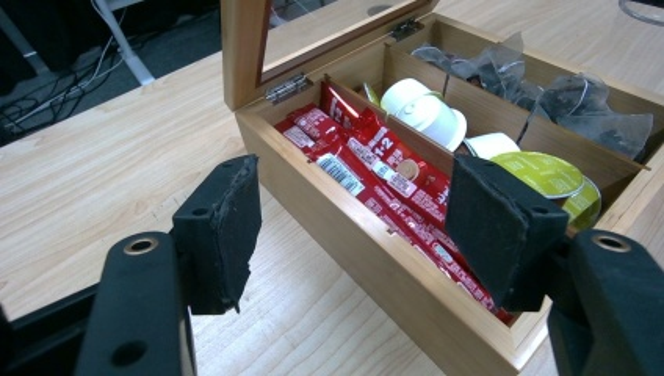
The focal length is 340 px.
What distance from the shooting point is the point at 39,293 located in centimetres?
24.4

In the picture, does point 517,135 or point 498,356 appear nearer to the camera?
point 498,356

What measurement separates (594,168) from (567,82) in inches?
2.77

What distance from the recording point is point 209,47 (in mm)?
1774

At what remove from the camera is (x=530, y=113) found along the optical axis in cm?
23.1

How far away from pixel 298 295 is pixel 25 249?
22.5 centimetres

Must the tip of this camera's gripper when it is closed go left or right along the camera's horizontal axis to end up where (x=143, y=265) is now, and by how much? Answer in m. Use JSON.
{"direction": "left", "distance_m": 0.047}

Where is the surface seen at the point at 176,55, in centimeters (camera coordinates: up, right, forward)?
(67.7, -79.3, 173.2)

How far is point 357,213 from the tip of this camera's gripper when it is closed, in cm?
7.3

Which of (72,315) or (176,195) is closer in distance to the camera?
(72,315)

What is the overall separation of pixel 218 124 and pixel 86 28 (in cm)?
189.9

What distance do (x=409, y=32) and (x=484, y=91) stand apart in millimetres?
108

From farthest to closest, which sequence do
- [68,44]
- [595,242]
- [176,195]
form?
1. [68,44]
2. [176,195]
3. [595,242]

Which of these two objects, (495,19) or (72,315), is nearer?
(72,315)

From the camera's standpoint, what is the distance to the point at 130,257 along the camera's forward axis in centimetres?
6.8

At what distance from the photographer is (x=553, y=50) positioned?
42.0 centimetres

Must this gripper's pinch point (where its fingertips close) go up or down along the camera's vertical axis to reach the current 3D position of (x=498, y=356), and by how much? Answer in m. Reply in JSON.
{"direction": "down", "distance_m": 0.063}

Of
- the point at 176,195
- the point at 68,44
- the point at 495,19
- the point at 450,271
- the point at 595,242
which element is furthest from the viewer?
the point at 68,44

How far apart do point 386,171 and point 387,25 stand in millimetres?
165

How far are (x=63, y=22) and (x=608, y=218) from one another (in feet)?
7.147

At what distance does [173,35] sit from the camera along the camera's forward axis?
1.886 meters

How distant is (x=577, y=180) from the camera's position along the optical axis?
193 mm

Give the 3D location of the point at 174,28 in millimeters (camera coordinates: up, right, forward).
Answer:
(909, -895, 1933)

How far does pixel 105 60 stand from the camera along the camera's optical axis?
1.741 m

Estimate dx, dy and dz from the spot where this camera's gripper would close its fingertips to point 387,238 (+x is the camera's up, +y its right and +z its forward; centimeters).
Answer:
(-2.0, 1.9, 6.2)

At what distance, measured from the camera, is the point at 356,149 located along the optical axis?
0.726ft

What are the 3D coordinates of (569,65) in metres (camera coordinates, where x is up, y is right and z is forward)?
(0.098, 0.191, 0.268)
